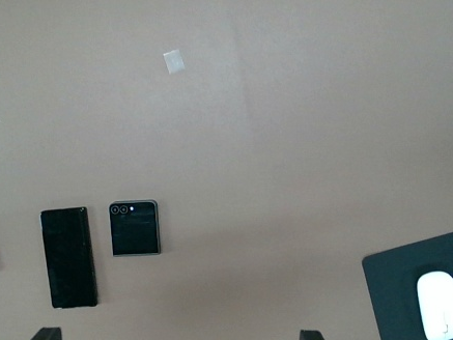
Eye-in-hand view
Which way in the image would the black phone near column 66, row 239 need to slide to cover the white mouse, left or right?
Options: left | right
right
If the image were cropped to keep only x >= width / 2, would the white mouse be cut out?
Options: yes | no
no
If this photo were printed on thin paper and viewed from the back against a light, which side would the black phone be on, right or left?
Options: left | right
right
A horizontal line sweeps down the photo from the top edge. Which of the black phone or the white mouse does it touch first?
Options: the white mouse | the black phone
the black phone
